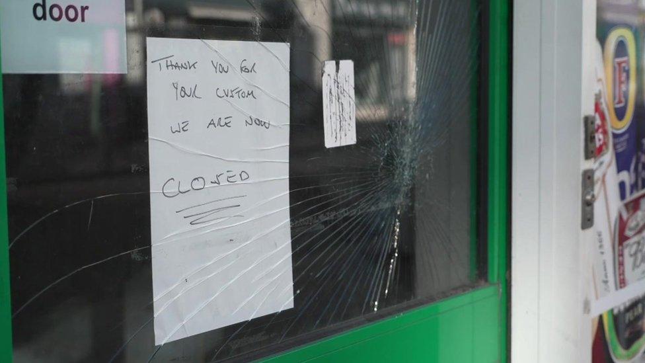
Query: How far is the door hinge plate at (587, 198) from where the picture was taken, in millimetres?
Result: 1208 mm.
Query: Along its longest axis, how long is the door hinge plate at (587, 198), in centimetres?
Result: 7.0 cm.
